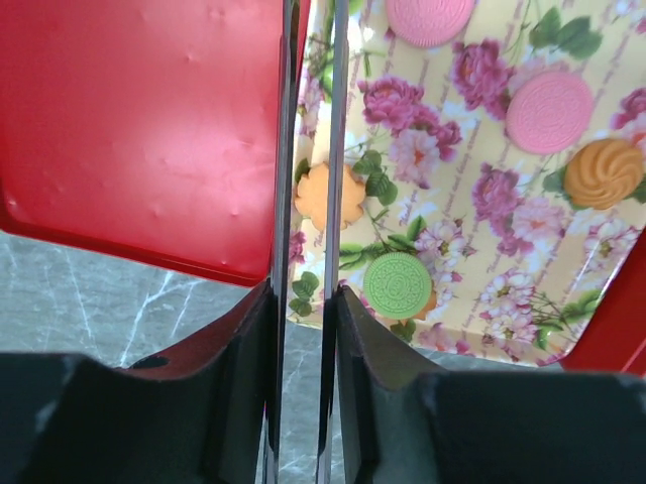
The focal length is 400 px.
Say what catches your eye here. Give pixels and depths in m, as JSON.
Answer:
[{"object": "red lid", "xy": [151, 121], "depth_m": 0.248}, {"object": "orange swirl", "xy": [604, 173], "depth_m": 0.222}]

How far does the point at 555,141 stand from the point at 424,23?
0.10m

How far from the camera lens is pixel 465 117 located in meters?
0.23

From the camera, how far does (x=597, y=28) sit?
0.20 metres

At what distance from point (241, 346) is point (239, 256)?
0.20 meters

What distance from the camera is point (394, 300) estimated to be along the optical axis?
0.26 meters

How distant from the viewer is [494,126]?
22.6 cm

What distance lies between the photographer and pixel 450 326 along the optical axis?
292 mm

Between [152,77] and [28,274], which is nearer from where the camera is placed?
[152,77]

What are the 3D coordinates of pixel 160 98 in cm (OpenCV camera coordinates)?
(-9.9, -9.0, 24.1)

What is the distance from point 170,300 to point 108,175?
0.340 feet

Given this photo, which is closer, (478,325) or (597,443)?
(597,443)

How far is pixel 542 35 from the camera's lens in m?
0.20

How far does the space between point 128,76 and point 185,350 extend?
21.7cm

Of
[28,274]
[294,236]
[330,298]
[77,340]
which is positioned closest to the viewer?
[330,298]

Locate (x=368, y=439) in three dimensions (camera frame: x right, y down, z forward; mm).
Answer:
(7, 28, 56)

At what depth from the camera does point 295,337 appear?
0.31 metres

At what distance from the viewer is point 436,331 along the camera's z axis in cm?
29.2
